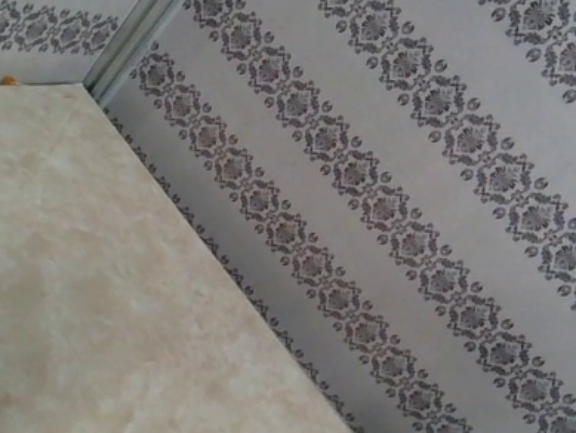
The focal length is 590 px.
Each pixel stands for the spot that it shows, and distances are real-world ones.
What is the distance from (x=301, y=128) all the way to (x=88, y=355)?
16.15 inches

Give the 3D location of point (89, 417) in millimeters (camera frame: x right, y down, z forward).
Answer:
(-177, 179, 496)

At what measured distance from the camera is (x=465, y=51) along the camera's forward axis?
0.70 m

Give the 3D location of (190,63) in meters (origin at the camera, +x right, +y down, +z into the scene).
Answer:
(-0.139, -0.215, 0.832)

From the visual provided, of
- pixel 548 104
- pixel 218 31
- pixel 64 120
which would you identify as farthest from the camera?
pixel 218 31

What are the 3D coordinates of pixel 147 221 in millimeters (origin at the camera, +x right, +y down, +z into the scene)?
(-181, 7, 740)

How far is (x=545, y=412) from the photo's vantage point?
744 mm

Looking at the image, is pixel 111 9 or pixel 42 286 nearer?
pixel 42 286

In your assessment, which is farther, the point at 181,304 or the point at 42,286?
the point at 181,304

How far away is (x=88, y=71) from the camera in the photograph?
0.86m

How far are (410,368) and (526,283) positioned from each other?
0.626ft

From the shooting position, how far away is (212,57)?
0.82m

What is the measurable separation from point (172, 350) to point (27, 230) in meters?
0.20

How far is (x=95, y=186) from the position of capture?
71.1 cm

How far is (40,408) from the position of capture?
468mm

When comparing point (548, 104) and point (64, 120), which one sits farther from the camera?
point (64, 120)

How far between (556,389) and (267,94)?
528mm

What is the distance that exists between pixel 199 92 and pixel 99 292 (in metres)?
0.35

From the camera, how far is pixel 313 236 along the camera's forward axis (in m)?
0.82

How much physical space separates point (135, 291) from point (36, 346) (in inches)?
6.01

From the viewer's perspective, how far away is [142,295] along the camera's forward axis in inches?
25.46

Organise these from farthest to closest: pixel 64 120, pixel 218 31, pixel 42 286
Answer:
pixel 218 31, pixel 64 120, pixel 42 286

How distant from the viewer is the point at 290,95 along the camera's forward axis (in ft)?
2.58
